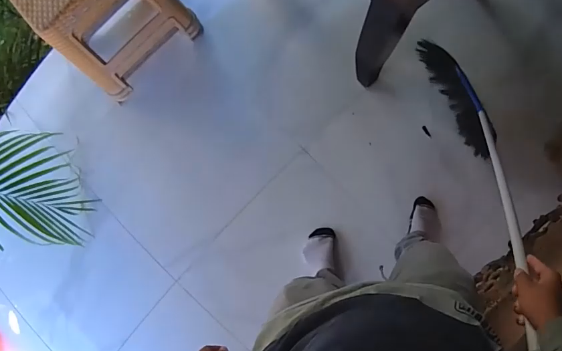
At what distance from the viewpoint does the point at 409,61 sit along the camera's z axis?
4.196ft

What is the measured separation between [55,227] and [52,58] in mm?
767

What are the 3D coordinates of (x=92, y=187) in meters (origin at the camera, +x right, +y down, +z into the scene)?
(-0.693, 0.011, 1.407)

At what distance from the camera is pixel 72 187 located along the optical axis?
141.2 centimetres

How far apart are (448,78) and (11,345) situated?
6.789 ft

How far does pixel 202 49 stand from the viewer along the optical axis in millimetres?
1422

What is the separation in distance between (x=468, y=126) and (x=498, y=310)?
0.697 meters

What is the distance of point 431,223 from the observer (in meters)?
1.280

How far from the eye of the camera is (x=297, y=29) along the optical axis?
1.418m

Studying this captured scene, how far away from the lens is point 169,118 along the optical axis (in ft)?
4.597

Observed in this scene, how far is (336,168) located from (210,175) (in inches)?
16.45

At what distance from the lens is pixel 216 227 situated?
1373 mm

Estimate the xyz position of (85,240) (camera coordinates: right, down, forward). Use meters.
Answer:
(-0.725, 0.201, 1.383)

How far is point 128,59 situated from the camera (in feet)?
4.002

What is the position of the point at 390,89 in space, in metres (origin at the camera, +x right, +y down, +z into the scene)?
(0.357, -0.303, 1.345)

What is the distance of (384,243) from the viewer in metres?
1.297
